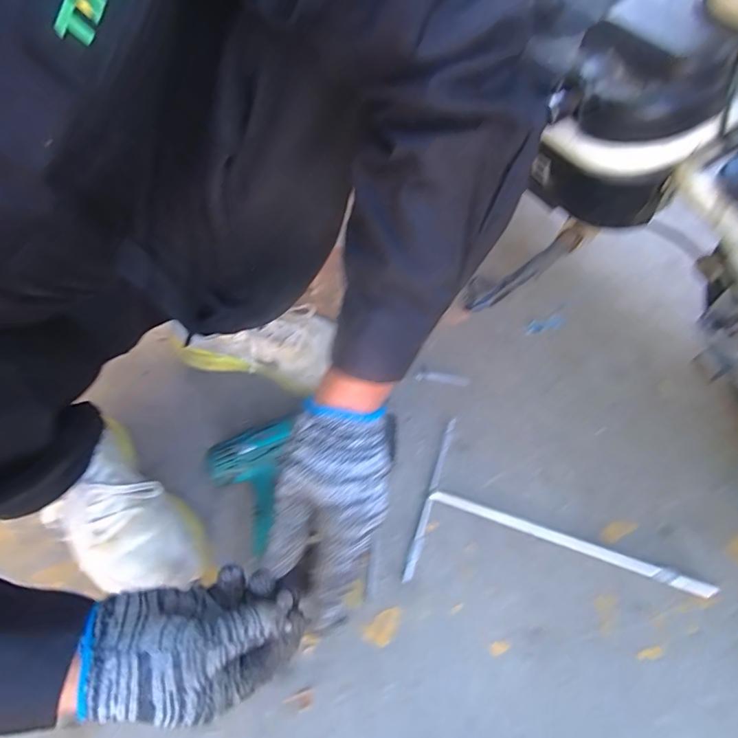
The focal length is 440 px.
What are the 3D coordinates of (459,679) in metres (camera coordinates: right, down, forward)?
(0.086, 0.295, 0.420)

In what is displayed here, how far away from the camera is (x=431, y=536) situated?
487 mm

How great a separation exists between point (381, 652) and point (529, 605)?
15.7cm

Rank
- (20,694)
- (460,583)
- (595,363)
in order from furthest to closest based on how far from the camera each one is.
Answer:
(595,363) > (460,583) > (20,694)

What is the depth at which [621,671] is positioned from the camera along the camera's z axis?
16.52 inches

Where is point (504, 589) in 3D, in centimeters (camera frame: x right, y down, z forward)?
(14.0, 23.0, 46.0)

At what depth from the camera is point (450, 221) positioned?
0.882ft

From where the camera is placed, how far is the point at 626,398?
575 mm

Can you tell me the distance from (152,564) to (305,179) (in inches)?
15.40

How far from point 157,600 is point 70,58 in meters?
0.323

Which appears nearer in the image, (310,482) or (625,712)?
(310,482)

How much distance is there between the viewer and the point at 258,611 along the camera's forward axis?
308 millimetres

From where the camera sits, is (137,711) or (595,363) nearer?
(137,711)

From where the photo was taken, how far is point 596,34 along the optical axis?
16.55 inches

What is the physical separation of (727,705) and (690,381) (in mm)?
347

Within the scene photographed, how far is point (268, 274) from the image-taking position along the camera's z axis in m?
0.437

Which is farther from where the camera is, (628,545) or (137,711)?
(628,545)

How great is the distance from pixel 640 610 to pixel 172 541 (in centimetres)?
47.6

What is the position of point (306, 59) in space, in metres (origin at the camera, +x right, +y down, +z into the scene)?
(-0.032, -0.157, 0.225)

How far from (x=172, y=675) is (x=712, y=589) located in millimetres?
494

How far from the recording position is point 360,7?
0.200 m

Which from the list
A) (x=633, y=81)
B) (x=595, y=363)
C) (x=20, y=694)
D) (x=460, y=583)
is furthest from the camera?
(x=595, y=363)

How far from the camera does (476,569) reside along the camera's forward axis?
0.471 meters
